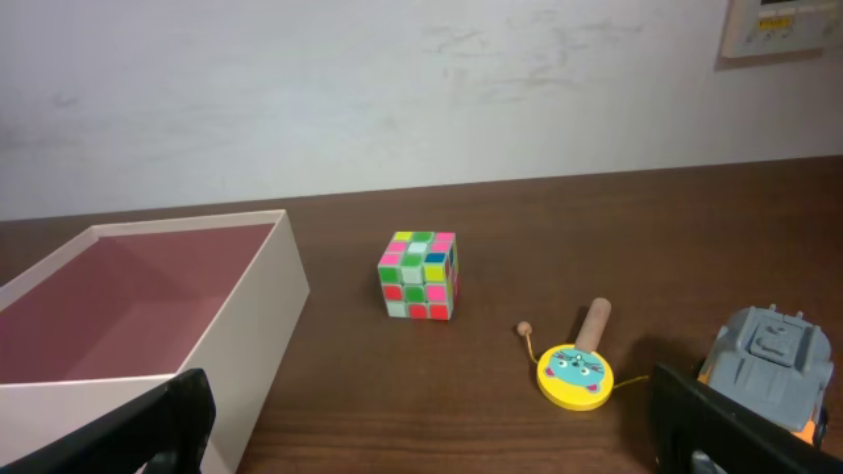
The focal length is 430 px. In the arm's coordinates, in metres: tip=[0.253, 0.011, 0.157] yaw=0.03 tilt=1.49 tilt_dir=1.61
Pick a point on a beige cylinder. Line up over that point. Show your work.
Beige cylinder: pixel (589, 335)
Spot straight below the gripper: below the picture
Gap right in the picture ~ 0.110 m
Gap up in the picture ~ 0.176 m
Picture right, in the arm's axes = (cos(yaw), sin(yaw)) = (cos(0.03), sin(0.03)) = (1.000, 0.030)
Picture up, in the arm's axes = (-sin(yaw), cos(yaw)) = (-0.030, 1.000)
Move = gap right * picture right + gap up * picture up = 0.110 * (1.000, 0.030) + 0.176 * (-0.030, 1.000) = (0.105, 0.179) m
New position = tip + move = (0.253, 0.011) + (0.105, 0.179) = (0.358, 0.190) m
Distance to move = sqrt(0.105**2 + 0.179**2) = 0.208 m
Lined up before the move (within 0.02 m)? 0.208 >= 0.02, so no
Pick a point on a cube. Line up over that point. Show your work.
Cube: pixel (416, 265)
Spot straight below the gripper: below the picture
Gap right in the picture ~ -0.015 m
Gap up in the picture ~ 0.229 m
Picture right, in the arm's axes = (cos(yaw), sin(yaw)) = (cos(0.03), sin(0.03)) = (1.000, 0.030)
Picture up, in the arm's axes = (-sin(yaw), cos(yaw)) = (-0.030, 1.000)
Move = gap right * picture right + gap up * picture up = -0.015 * (1.000, 0.030) + 0.229 * (-0.030, 1.000) = (-0.022, 0.229) m
New position = tip + move = (0.253, 0.011) + (-0.022, 0.229) = (0.231, 0.240) m
Distance to move = sqrt((-0.022)**2 + 0.229**2) = 0.230 m
Lined up before the move (within 0.02 m)? 0.230 >= 0.02, so no
